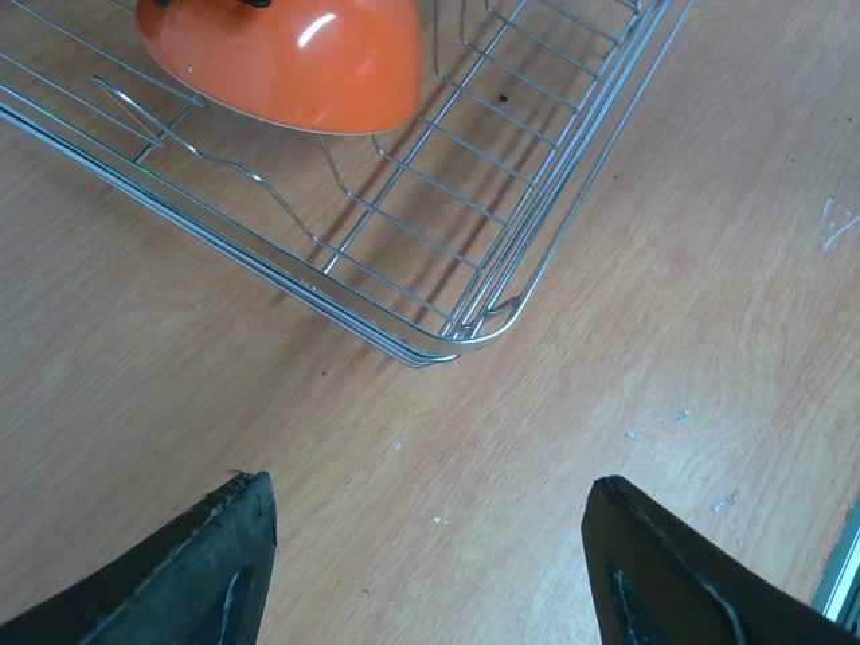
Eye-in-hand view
Prompt: Is the orange bowl at (317, 66) right of the gripper or left of it?
Response: left

Prompt: Looking at the image, how far left or right of the fingertips is the rack at (427, 242)? No need to be exact.
Response: left by 3 mm

Prompt: Along the approach axis only, how far from the fingertips to the orange bowl at (317, 66)? No need to be exact.
Response: 134 mm

